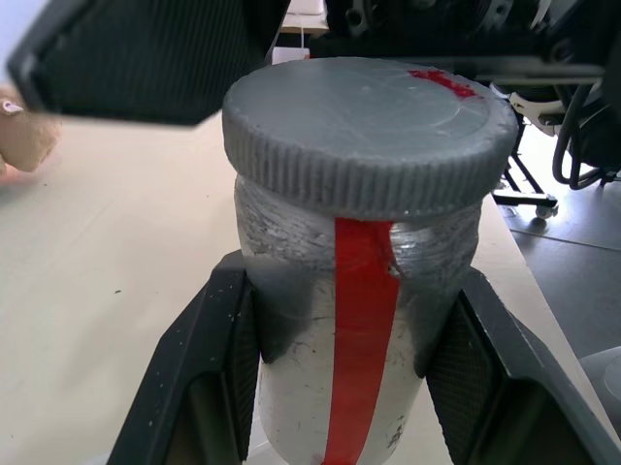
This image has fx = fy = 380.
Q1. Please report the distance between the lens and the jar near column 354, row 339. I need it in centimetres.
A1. Approximately 6.5 centimeters.

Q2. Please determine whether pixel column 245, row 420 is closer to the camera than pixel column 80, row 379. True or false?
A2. True.

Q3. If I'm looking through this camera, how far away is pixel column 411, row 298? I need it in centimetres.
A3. Approximately 6.2 centimeters.

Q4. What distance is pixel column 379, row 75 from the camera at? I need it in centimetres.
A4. Approximately 7.3 centimeters.

